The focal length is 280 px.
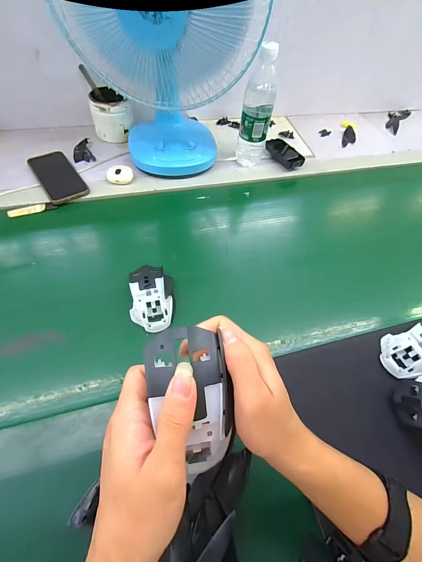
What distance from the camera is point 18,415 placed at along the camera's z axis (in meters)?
0.35

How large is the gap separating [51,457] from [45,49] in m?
0.80

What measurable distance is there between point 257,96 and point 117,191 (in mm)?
341

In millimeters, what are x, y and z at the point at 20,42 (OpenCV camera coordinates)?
(-410, -513, 596)

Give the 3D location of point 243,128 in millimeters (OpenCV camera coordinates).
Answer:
(71, -331, 599)

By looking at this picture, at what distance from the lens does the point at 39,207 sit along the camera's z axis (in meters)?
0.54

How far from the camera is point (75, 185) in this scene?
0.57 metres

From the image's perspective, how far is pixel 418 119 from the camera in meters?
0.90

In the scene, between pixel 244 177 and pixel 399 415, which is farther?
pixel 244 177

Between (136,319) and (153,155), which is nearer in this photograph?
(136,319)

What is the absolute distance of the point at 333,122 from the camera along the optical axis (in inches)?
32.38

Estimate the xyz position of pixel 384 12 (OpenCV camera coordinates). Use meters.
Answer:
(0.473, -0.730, 0.753)

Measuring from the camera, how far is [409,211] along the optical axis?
1873 mm

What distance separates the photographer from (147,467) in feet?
0.54

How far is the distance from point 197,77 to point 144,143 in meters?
0.17

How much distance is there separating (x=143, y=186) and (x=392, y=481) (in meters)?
0.60

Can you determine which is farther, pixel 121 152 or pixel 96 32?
pixel 121 152

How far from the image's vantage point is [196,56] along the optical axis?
0.51 meters

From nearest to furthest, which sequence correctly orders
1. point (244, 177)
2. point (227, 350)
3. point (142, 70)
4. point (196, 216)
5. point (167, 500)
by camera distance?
point (167, 500), point (227, 350), point (142, 70), point (244, 177), point (196, 216)

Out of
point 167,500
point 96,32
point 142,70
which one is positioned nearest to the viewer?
point 167,500

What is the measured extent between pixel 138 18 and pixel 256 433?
1.720 ft

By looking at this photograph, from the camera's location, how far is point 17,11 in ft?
1.84

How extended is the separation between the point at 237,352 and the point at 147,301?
23.9 centimetres
